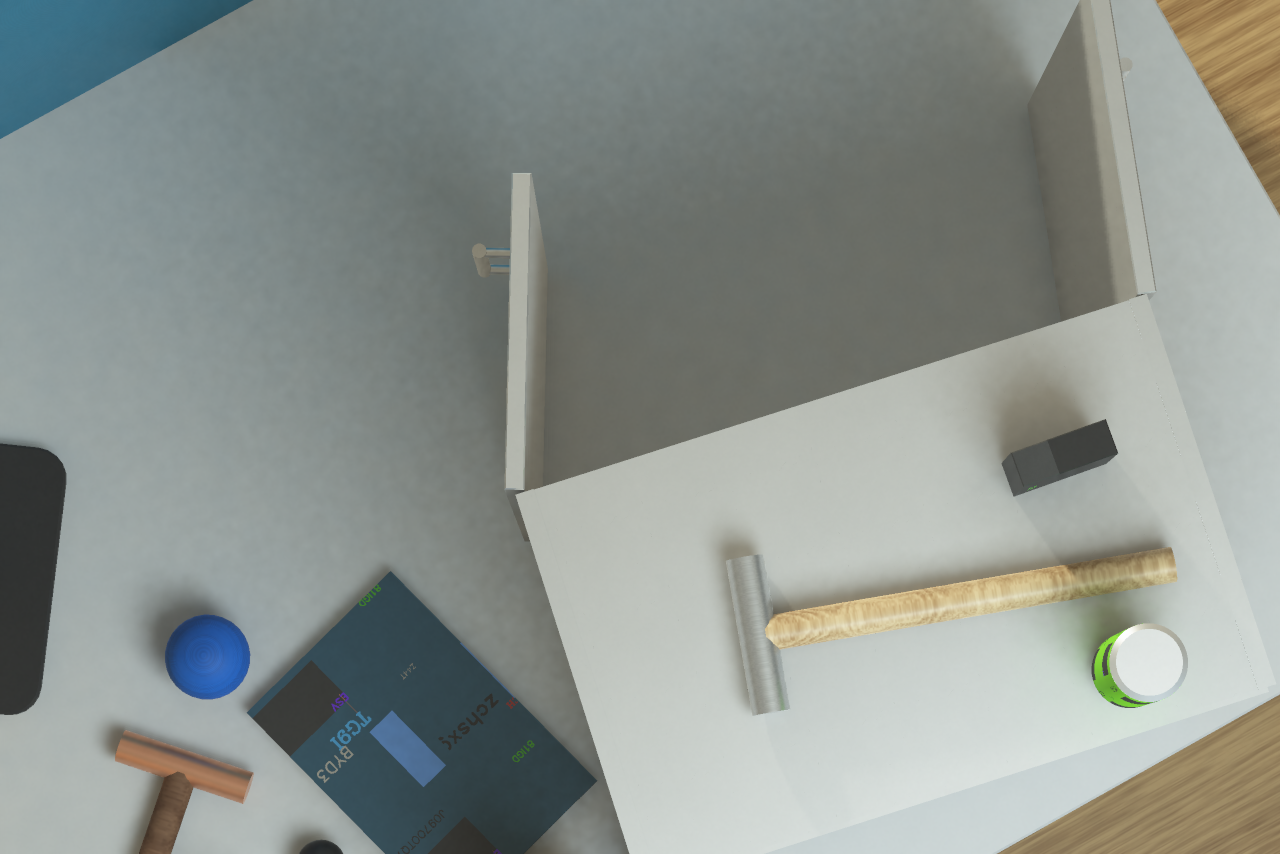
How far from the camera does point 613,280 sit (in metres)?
3.77

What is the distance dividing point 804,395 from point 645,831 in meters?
0.65

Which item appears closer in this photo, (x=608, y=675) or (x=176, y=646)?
(x=608, y=675)

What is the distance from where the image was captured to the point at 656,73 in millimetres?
3786

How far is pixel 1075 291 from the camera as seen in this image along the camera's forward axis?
3624mm

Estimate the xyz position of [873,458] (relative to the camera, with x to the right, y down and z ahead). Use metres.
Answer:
(0.165, 0.022, 3.224)

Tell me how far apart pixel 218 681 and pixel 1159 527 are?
0.85 metres

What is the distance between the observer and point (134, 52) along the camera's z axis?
374.3 cm

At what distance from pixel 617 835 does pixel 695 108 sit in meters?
0.60

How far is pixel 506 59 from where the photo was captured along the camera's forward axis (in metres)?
3.79

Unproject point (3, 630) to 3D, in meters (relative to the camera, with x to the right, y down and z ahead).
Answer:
(-0.519, 0.166, 3.734)

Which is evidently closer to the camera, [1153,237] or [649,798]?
[649,798]

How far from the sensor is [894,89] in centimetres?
378.4

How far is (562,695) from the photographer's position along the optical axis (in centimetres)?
373.8

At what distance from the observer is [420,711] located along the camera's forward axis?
3723mm

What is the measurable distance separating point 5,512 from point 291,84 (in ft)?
1.39

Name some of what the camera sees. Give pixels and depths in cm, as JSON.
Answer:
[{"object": "book", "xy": [419, 735], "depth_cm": 372.1}, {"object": "box", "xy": [1059, 457], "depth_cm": 313.8}]
